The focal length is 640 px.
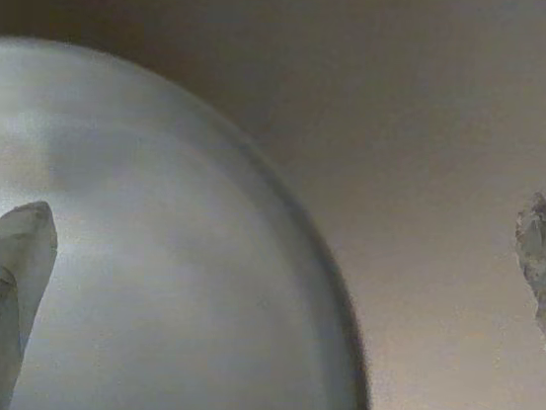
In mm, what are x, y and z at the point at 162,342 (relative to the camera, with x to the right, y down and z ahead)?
(-28, 34, 155)

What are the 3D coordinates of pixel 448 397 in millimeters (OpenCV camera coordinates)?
(45, 50, 162)

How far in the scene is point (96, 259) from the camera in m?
0.152

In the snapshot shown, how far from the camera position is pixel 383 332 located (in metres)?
0.164

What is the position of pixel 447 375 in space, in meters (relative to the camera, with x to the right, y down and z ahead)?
(0.045, 0.044, 0.163)

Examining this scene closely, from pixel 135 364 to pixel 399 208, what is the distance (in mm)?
79

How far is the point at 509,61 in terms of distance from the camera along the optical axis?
176 millimetres

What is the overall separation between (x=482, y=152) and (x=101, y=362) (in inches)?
4.44

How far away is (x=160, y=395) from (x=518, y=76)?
126 millimetres

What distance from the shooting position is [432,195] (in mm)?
170

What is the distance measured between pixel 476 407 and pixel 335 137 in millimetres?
79

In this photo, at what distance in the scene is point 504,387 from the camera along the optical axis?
0.534 ft

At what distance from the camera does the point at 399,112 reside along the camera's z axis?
0.571 ft

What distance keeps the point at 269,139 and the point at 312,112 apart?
0.014m

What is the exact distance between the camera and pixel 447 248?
6.61 inches

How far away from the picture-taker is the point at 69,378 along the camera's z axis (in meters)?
0.156

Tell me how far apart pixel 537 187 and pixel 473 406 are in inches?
2.34

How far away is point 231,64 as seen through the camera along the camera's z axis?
0.569 ft
